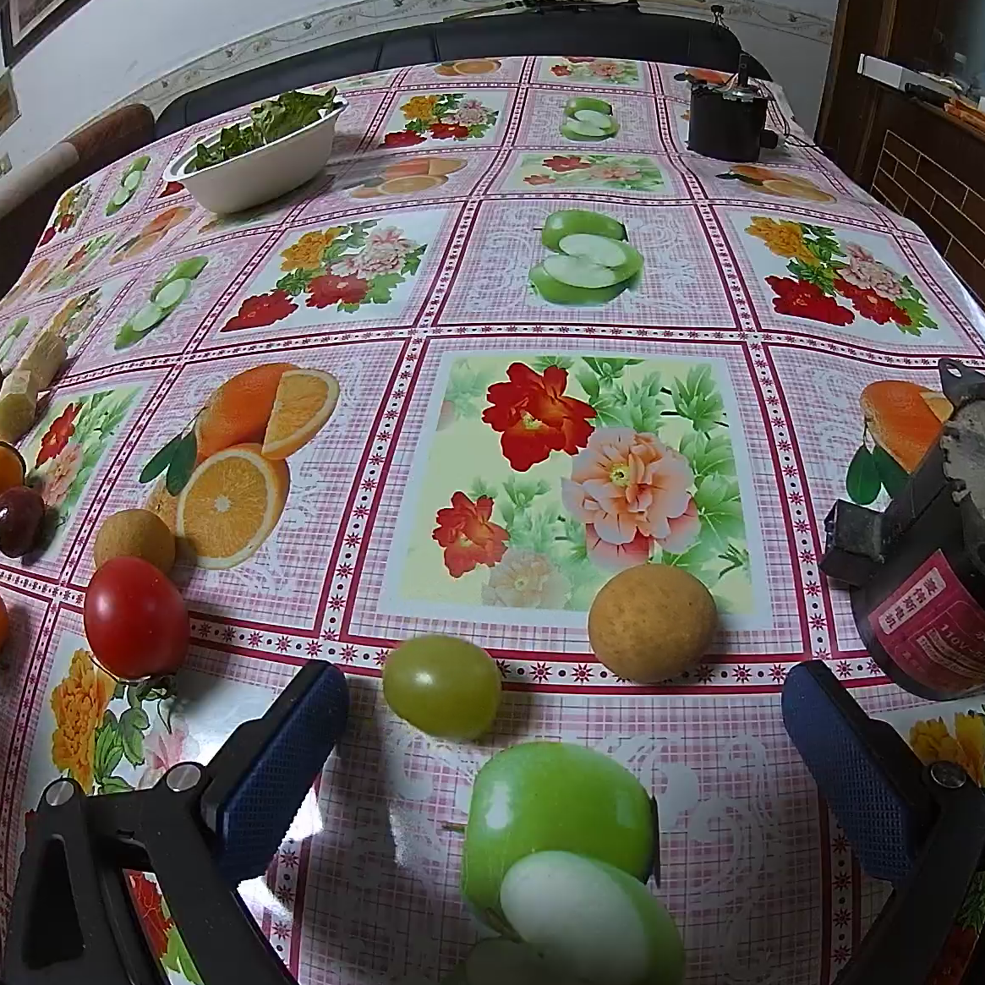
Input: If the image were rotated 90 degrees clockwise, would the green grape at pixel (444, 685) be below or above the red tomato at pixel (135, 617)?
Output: below
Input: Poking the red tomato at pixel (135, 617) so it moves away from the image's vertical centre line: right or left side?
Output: right
